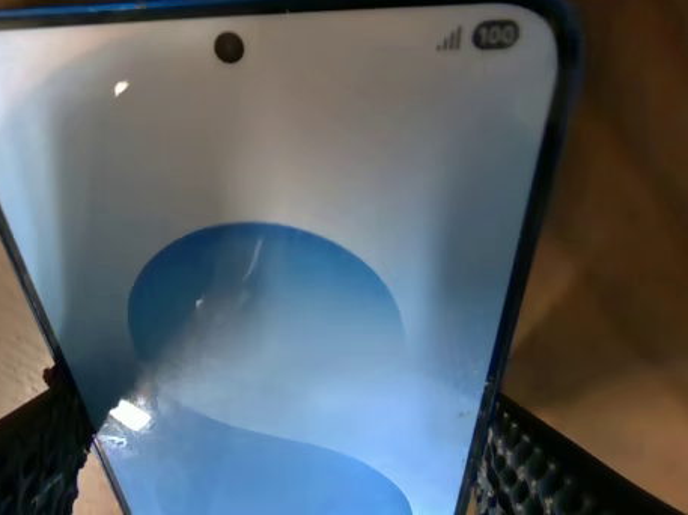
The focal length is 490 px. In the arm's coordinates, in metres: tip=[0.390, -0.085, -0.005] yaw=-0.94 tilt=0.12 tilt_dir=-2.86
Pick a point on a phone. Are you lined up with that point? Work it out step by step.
Phone: pixel (264, 158)
Spot straight below the gripper: (277, 417)
Gap right in the image: about -0.002 m
Gap up in the image: about 0.056 m
Image right, in the arm's axes = (cos(yaw), sin(yaw)) = (cos(-0.94), sin(-0.94)) = (0.590, -0.808)
Image up, in the arm's axes = (-sin(yaw), cos(yaw)) = (0.808, 0.590)
Move = gap right * image right + gap up * image up = -0.002 * (0.590, -0.808) + 0.056 * (0.808, 0.590) = (0.044, 0.035) m
New position = tip + move = (0.390, -0.085) + (0.044, 0.035) = (0.434, -0.050) m
Length of the move = sqrt(0.044^2 + 0.035^2) = 0.056 m
Lined up (within 0.02 m)? 0.056 >= 0.02, so no
